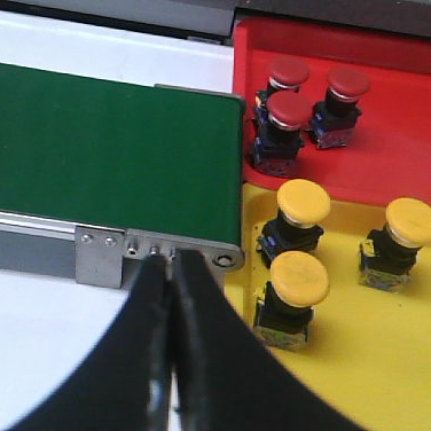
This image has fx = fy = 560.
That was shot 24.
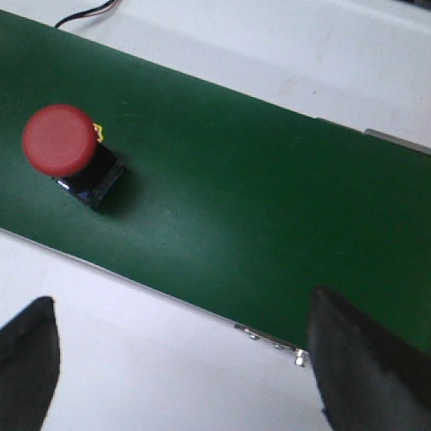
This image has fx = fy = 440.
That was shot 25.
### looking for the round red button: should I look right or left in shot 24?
right

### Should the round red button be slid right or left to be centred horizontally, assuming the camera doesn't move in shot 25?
right

